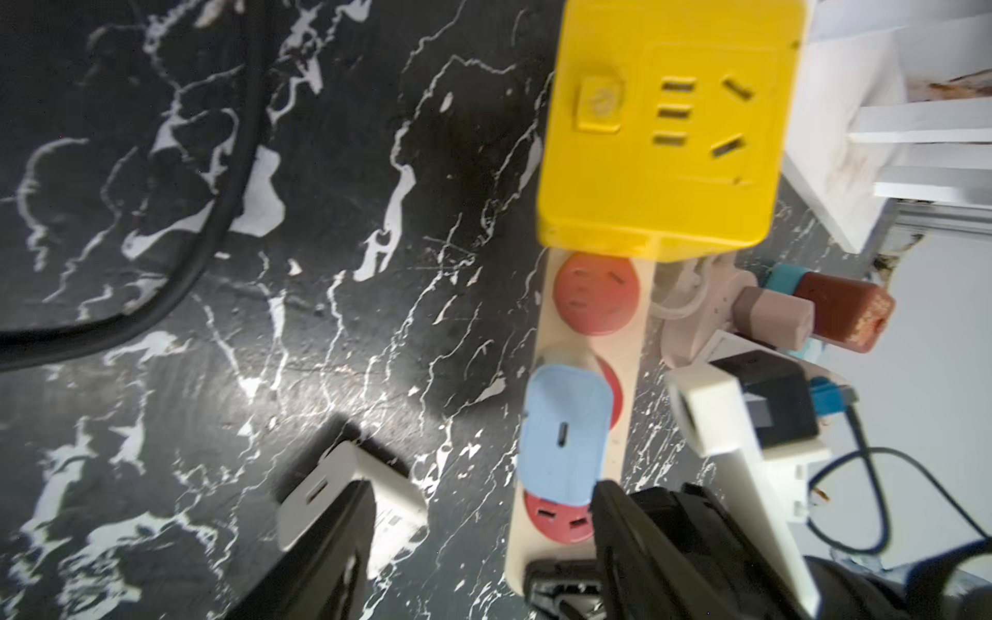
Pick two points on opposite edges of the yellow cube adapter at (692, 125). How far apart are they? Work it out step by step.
Real size ≈ 5.7 cm
Edges: (550, 106), (783, 138)
Size in the image = √((783 - 550)² + (138 - 106)²) = 235 px
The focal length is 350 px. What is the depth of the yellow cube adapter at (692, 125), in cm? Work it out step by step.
Distance = focal length · real size / size in the image = 350 · 5.7 / 235 = 8.5 cm
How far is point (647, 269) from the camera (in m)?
0.133
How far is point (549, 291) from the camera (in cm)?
14.1
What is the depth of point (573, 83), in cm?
8.9
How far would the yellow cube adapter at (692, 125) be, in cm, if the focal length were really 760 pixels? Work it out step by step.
Distance = focal length · real size / size in the image = 760 · 5.7 / 235 = 18.4 cm
